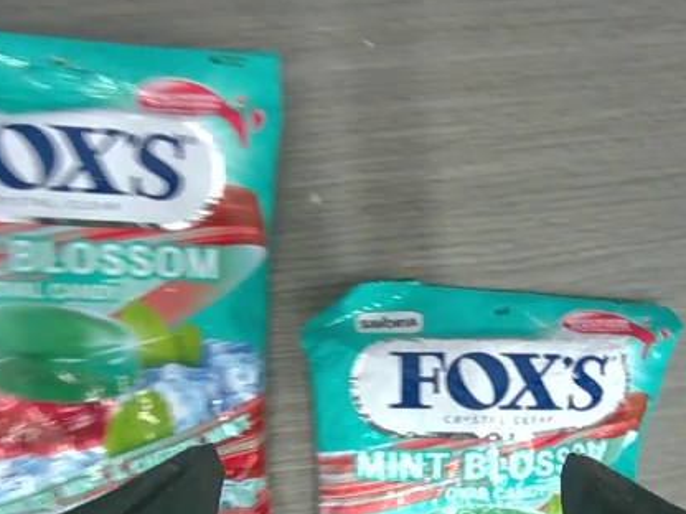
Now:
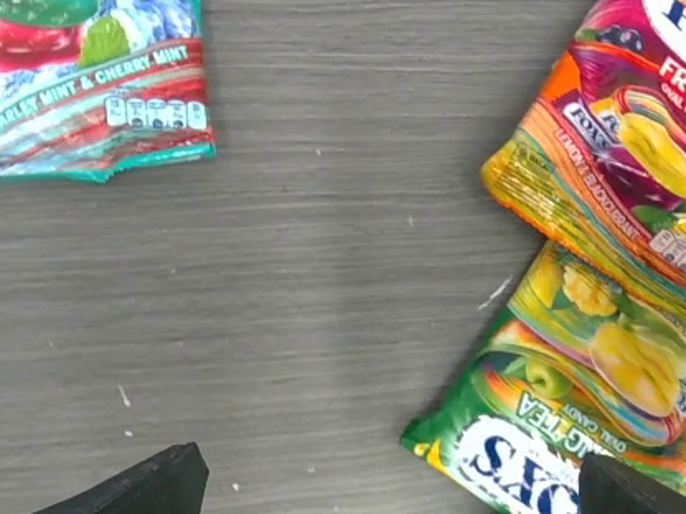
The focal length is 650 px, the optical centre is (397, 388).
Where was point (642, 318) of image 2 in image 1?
out of view
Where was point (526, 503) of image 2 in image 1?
out of view
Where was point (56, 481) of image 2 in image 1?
out of view
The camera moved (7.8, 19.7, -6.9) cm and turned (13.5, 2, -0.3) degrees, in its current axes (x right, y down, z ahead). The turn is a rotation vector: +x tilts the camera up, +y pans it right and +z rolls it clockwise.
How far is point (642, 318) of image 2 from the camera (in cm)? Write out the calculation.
In image 1: out of view, so can't triangulate
Depth by eye ≈ 32.0 cm
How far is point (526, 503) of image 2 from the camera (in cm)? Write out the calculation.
In image 1: out of view, so can't triangulate
Depth by eye ≈ 30.3 cm
